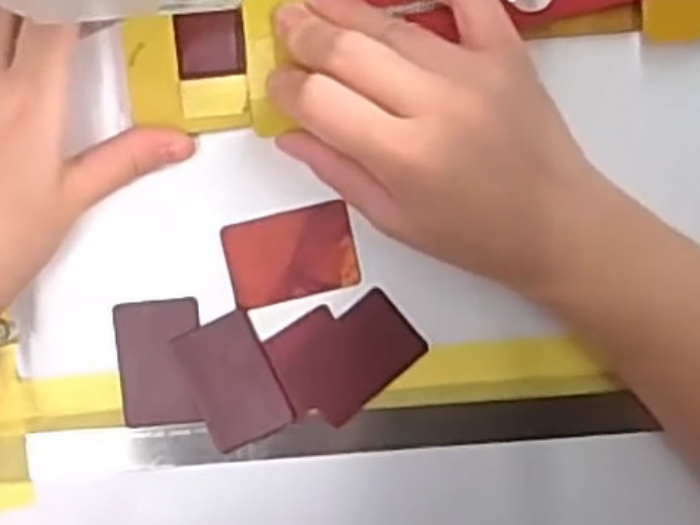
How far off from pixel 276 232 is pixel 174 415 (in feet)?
0.29

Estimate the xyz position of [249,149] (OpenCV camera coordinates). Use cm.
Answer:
(-4.3, -4.3, 38.6)

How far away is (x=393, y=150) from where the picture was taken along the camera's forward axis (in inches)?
13.43

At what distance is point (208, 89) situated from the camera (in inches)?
14.94

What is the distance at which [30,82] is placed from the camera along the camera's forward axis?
0.33 metres

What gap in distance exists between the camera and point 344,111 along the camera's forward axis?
1.120 feet

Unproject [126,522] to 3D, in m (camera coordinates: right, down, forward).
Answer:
(-0.110, 0.127, 0.441)

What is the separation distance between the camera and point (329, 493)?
44.0cm

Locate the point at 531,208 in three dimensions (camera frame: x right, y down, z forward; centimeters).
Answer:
(6.2, -1.7, 35.6)

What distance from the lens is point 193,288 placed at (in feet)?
1.27

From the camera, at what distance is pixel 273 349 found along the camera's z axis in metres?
0.39

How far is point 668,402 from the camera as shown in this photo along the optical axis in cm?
38.6

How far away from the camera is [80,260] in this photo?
0.38 meters

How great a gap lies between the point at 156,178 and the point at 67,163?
0.133 ft
